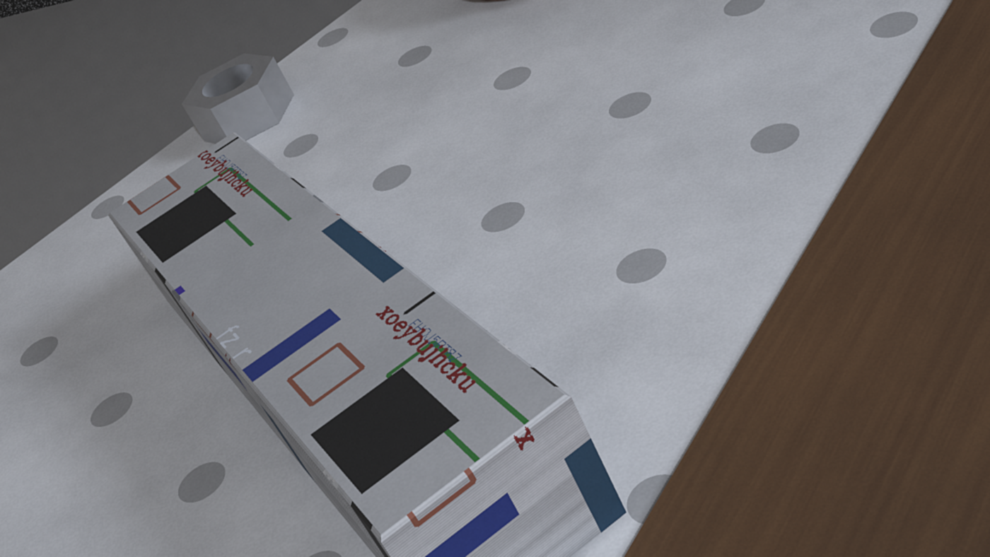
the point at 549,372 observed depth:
309 millimetres
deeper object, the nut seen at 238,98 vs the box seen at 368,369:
the nut
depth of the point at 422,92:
445 millimetres
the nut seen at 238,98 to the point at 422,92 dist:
67 millimetres
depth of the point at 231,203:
355 millimetres
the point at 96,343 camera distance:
398 millimetres
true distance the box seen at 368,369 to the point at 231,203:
100 millimetres
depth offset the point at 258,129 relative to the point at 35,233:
-2043 millimetres
